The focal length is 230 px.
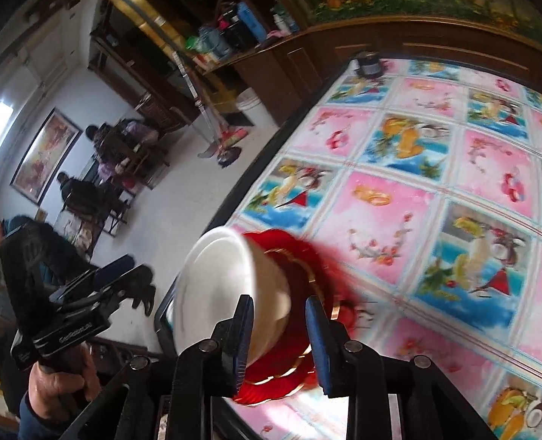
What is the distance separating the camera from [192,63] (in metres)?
1.65

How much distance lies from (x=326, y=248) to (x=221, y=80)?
6.670ft

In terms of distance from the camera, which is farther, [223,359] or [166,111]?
[166,111]

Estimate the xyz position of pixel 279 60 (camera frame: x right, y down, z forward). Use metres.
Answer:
(0.043, -0.992, 1.190)

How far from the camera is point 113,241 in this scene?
9.062 ft

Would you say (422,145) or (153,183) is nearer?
(422,145)

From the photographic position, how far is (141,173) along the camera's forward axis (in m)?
2.84

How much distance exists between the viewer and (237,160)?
194.2 cm

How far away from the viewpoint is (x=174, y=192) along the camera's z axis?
232.0cm

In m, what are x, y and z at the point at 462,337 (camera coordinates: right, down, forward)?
(0.183, 0.107, 0.142)

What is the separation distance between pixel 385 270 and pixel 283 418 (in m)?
0.20

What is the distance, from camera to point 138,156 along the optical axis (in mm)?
2505

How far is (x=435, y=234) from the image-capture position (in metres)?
0.21

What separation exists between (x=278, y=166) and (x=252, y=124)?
1.94 m

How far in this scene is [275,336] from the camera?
0.18 m

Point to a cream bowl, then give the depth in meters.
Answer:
(270, 305), 0.169 meters

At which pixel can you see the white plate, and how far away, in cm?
(213,282), 24.0 cm

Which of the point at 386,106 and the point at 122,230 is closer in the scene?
the point at 386,106
